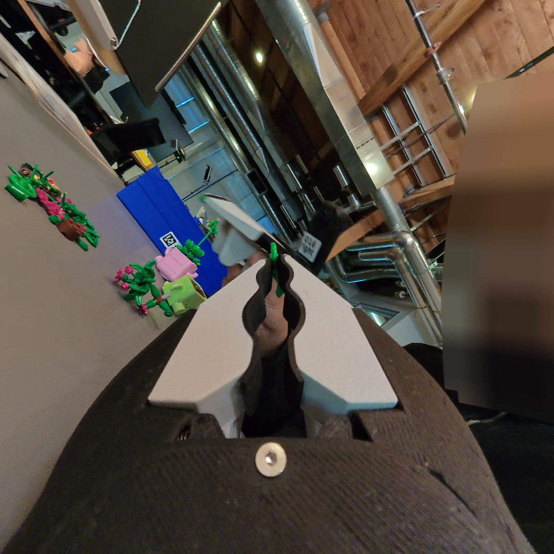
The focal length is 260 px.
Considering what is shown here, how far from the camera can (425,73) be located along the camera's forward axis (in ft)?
8.588

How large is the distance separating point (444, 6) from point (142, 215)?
2.656 meters

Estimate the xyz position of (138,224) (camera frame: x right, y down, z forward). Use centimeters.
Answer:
(-28.8, -10.6, 53.9)

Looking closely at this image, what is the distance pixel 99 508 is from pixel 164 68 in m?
0.607

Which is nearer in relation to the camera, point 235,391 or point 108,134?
point 235,391

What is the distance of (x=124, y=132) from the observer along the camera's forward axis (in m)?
1.993

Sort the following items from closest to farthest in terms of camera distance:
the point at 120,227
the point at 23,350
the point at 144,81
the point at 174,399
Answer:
the point at 174,399 → the point at 23,350 → the point at 120,227 → the point at 144,81

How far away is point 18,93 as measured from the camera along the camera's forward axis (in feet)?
1.157

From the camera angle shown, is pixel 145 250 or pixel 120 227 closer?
pixel 120 227

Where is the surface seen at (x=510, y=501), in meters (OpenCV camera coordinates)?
(0.188, 0.181, 0.203)

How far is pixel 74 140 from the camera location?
49.2 centimetres

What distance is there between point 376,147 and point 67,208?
3173mm

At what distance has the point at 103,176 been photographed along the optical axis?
1.743ft

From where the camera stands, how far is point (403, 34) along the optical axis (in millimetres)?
2563

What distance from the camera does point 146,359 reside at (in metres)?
0.074

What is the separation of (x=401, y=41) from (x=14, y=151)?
11.637 ft

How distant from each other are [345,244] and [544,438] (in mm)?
3236

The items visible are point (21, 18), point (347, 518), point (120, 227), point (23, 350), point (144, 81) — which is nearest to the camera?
point (347, 518)

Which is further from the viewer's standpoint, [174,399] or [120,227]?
[120,227]

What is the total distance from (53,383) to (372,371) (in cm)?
13.3

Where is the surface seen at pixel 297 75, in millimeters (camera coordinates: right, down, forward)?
(227, -2165, 2860)

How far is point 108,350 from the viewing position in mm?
165

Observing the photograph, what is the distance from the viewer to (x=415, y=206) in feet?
9.694
